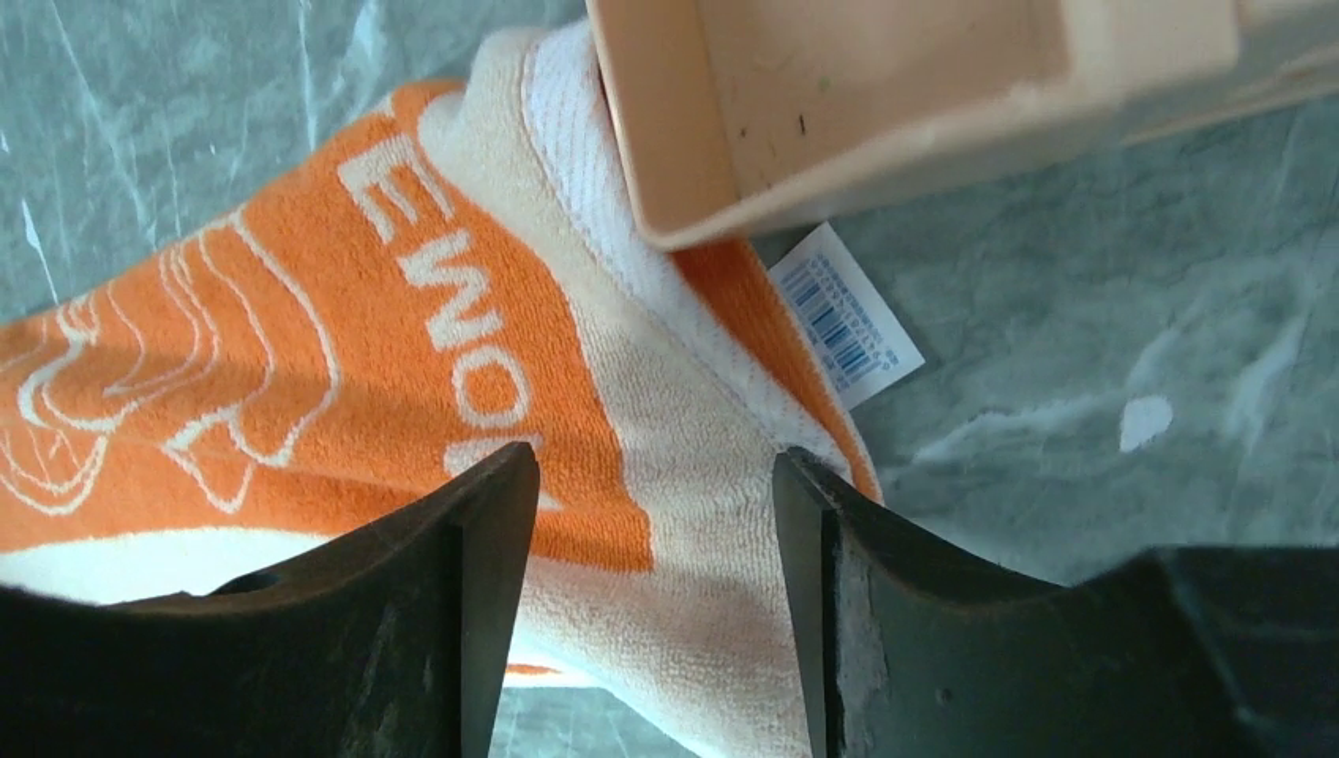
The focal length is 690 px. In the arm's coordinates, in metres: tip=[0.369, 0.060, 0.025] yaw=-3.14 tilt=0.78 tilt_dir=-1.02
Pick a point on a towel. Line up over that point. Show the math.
Towel: pixel (425, 311)
Where the gripper would land: (664, 456)
Error right in the image ≈ -0.071 m
Error up in the image ≈ 0.027 m
Image right, in the arm's axes = (cos(yaw), sin(yaw)) = (cos(-3.14), sin(-3.14)) = (-1.000, -0.002)
Image up, in the arm's axes = (-sin(yaw), cos(yaw)) = (0.002, -1.000)
Move = error right × image right + error up × image up = -0.071 × (-1.000, -0.002) + 0.027 × (0.002, -1.000) = (0.071, -0.027) m
Target = tip + move = (0.369, 0.060) + (0.071, -0.027) = (0.440, 0.033) m
Distance to move = √(0.071² + (-0.027)²) = 0.076 m
Lined up already (within 0.02 m)? 0.076 ≥ 0.02, so no
